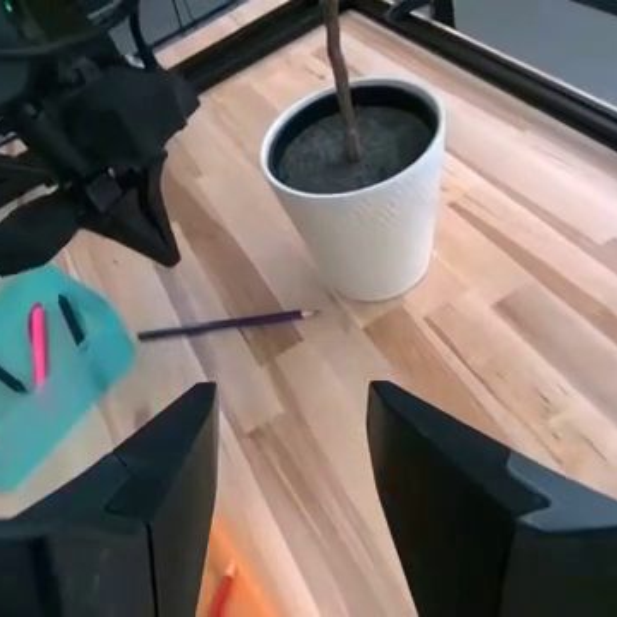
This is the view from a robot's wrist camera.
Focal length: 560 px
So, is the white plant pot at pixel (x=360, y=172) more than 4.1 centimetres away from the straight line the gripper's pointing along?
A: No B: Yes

B

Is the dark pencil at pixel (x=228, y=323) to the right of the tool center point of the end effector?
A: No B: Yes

A

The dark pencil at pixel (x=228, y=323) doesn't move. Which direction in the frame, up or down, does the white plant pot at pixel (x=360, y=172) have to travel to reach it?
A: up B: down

B

